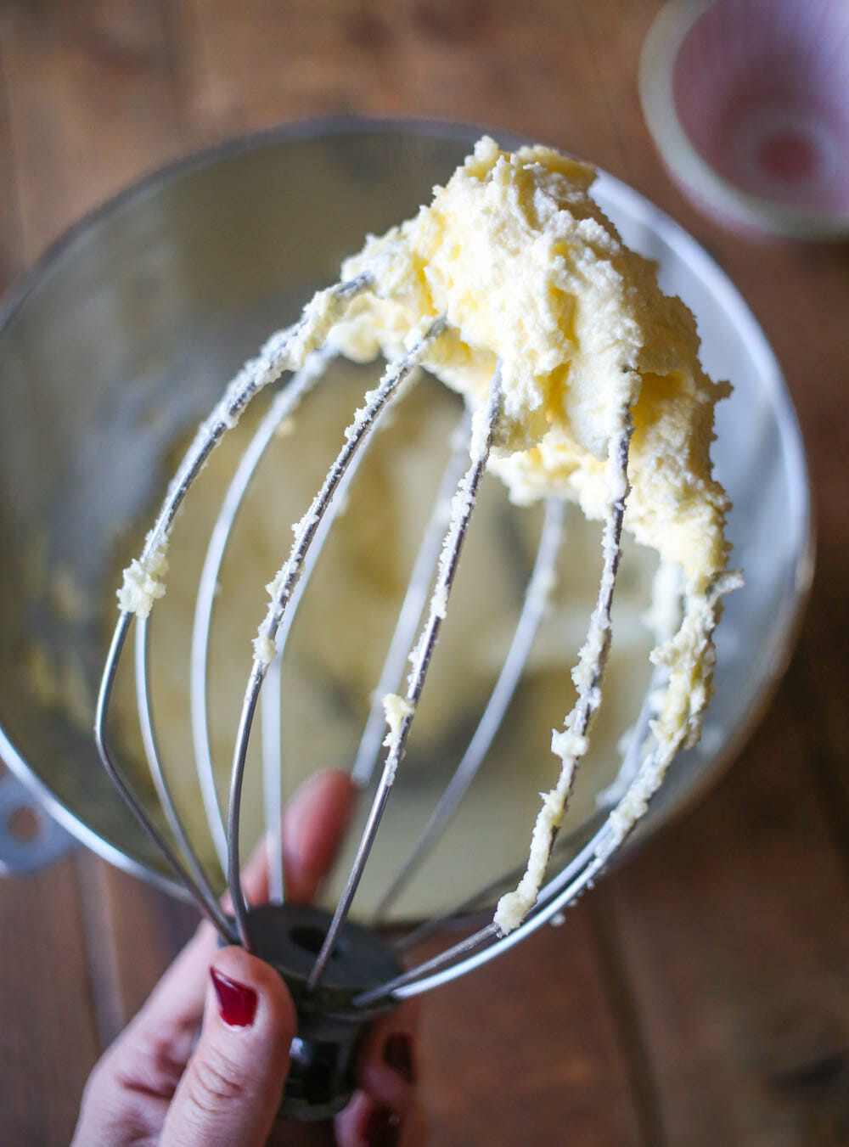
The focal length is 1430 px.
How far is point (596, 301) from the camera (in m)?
0.24
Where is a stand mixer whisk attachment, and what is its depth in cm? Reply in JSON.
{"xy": [480, 437], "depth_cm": 23.4}
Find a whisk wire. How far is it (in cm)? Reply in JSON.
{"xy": [422, 653], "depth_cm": 23.2}
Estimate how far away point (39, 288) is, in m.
0.35
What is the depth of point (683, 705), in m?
0.25
